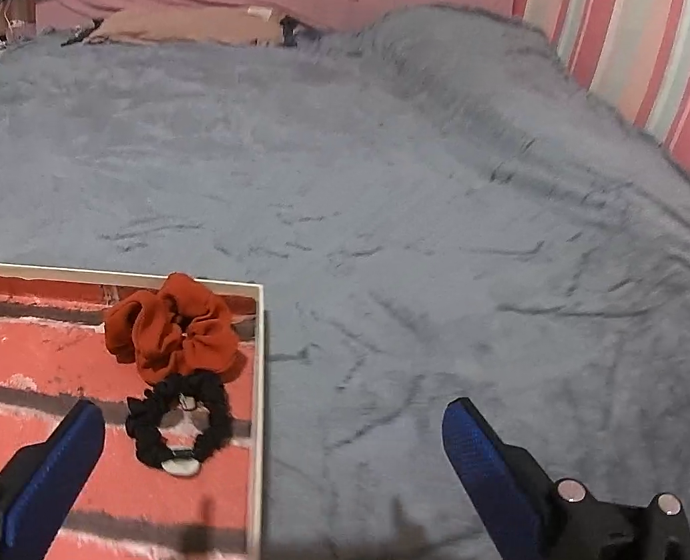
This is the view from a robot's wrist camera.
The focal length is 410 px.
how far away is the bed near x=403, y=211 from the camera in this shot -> 19.5 inches
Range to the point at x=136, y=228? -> 14.4 inches
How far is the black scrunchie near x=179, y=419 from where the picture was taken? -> 9.4 inches
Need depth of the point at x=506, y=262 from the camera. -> 17.6 inches
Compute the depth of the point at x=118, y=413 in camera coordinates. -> 9.0 inches
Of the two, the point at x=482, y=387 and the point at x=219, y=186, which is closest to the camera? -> the point at x=482, y=387
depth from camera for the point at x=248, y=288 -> 11.8 inches
